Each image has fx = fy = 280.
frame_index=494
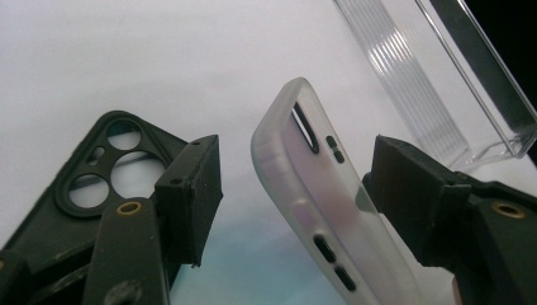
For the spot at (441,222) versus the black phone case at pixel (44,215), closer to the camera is the spot at (441,222).
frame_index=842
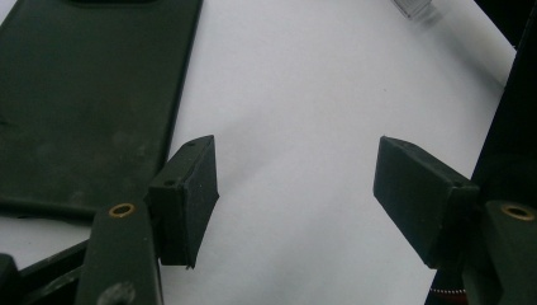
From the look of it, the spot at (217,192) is 11.1 cm from the camera.
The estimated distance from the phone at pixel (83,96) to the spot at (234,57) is 9.2 cm.
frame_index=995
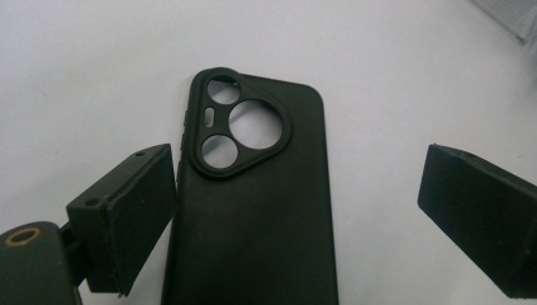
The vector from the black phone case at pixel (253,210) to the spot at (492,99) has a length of 22.5 cm.
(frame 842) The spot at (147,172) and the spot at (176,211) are 6.0 cm apart.
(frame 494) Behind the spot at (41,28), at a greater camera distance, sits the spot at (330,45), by 12.2 cm.
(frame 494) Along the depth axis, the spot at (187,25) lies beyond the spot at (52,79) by 5.7 cm.
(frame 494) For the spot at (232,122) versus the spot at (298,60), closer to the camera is the spot at (232,122).
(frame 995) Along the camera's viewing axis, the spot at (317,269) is 12.8 cm out.
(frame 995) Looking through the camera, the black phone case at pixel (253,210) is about 13.0 cm away.
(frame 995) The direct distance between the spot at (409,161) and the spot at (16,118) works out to 21.7 cm.
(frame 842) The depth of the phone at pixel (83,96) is 12.0 cm.
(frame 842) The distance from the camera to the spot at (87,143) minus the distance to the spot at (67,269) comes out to 5.6 cm.
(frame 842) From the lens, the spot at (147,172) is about 12.0 cm away.
